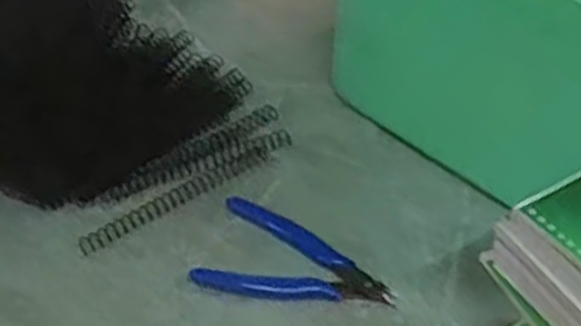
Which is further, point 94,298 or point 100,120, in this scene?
point 100,120

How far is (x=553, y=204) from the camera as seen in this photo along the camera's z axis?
0.475m

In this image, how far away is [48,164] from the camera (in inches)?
24.84

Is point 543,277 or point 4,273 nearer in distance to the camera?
point 543,277

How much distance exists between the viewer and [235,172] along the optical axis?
0.633 meters

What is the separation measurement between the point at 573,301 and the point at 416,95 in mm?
244

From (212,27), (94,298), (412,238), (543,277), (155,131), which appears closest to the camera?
(543,277)

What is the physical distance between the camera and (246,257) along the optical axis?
0.570 meters

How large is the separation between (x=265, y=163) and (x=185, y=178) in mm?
63

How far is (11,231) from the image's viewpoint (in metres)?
0.577

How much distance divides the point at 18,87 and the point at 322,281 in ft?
0.831

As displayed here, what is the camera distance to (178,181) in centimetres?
61.3

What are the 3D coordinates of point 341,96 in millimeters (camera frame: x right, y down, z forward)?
(39, -52, 703)

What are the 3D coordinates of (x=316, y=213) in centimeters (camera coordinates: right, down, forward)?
(1.7, 3.5, 60.6)

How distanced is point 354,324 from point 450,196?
142mm

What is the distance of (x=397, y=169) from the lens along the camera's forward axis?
66.1 centimetres

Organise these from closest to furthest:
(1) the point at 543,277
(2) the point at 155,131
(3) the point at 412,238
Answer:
(1) the point at 543,277
(3) the point at 412,238
(2) the point at 155,131

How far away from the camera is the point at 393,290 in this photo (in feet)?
1.854

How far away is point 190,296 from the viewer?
21.60 inches

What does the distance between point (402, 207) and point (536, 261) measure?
0.163 metres

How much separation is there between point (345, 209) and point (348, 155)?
6.5 cm

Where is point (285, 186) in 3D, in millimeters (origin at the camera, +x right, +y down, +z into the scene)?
(-4, 17, 627)

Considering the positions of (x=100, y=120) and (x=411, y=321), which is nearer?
(x=411, y=321)
